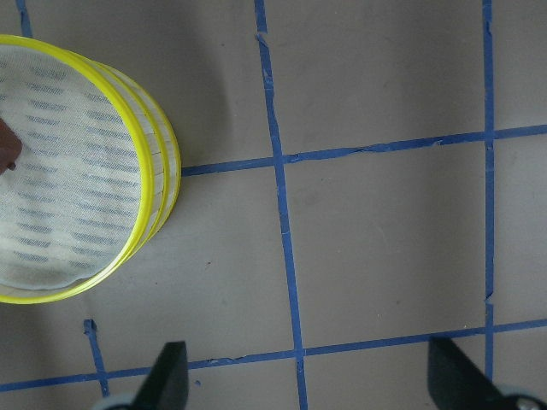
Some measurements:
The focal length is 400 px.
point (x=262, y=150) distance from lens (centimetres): 44.0
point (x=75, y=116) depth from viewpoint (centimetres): 34.3
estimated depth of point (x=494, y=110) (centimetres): 43.6
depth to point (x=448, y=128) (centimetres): 43.9
